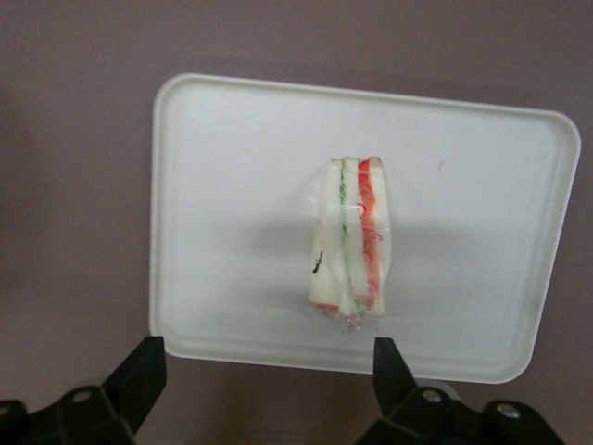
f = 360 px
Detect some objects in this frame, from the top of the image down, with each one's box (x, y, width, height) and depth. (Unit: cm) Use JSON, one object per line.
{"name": "white plastic tray", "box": [150, 74, 430, 309], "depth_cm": 33.1}
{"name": "wrapped sandwich", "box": [309, 157, 82, 173], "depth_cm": 31.9}

